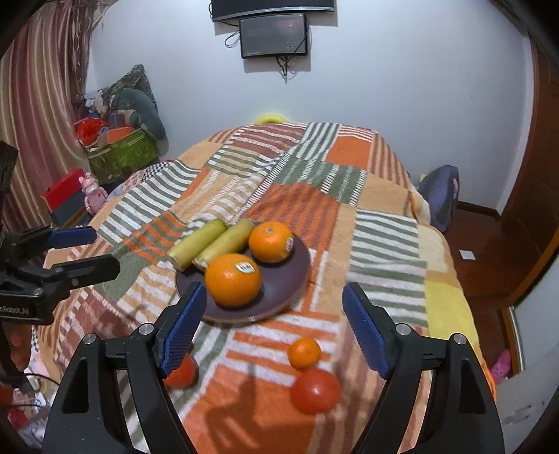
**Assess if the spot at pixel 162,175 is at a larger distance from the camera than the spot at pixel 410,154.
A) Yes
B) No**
B) No

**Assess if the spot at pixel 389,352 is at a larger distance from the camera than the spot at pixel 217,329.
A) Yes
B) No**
B) No

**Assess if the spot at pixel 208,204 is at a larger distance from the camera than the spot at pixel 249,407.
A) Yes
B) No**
A) Yes

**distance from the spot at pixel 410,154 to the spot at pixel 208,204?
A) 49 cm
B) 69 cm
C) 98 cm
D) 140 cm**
D) 140 cm

